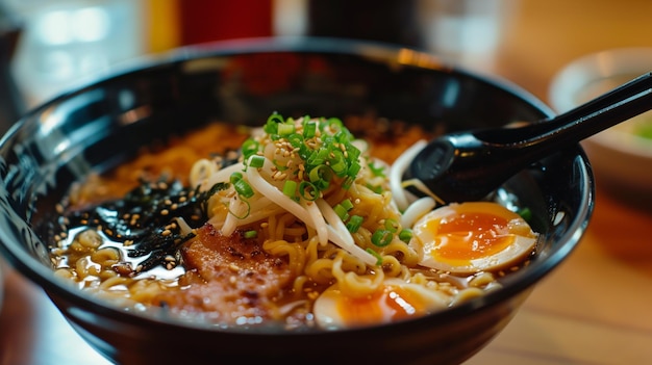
Give the true size of the egg yolk seen at [380, 306] along its longest axis. (Unit: cm)
Roughly 3.1 cm.
If I drew a straight line from the braised pork slice seen at [228, 279] to the egg yolk seen at [380, 306], how long would it be? (Unit: cm)
Roughly 5.7 cm.
